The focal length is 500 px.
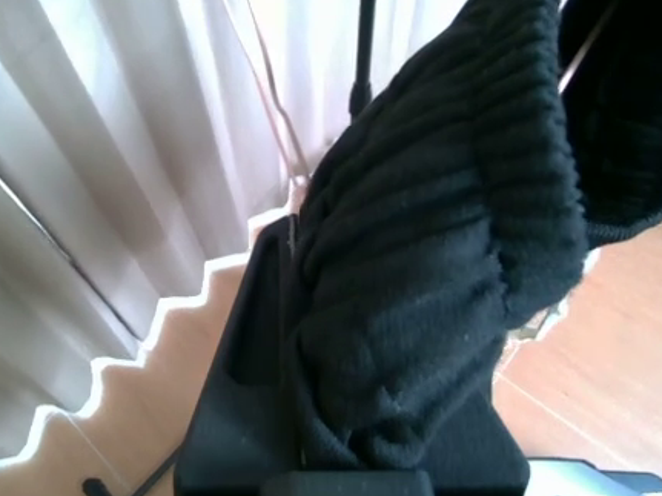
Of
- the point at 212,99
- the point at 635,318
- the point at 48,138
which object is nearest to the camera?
the point at 48,138

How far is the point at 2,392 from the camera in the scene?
3.545 ft

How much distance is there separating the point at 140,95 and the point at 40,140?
9.20 inches

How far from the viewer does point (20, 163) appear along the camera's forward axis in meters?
0.81

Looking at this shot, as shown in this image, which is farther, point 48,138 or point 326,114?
point 326,114

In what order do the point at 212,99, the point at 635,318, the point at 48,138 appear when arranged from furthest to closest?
the point at 635,318
the point at 212,99
the point at 48,138

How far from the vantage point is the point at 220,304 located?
1505 millimetres

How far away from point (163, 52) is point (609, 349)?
135.4 centimetres

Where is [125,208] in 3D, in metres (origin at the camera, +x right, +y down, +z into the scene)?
(-0.476, -0.091, 1.114)

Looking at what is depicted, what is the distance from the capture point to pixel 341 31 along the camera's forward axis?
1404mm

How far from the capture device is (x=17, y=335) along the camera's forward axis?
1.02 meters

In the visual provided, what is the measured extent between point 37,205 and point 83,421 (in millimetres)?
737

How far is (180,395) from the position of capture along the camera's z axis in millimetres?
1356

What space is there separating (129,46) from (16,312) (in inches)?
23.37

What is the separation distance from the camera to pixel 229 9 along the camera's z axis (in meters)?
1.05

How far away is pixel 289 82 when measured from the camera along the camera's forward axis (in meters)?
1.36

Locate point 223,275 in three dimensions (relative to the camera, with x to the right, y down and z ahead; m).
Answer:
(-0.347, 0.089, 1.568)

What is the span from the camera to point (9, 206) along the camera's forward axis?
32.06 inches

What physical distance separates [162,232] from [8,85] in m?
0.53

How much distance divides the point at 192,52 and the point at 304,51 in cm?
38.5

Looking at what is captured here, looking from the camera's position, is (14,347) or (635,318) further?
(635,318)

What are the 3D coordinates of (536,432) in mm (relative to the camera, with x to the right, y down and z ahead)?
(514, 468, 1313)

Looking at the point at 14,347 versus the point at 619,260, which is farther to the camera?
the point at 619,260
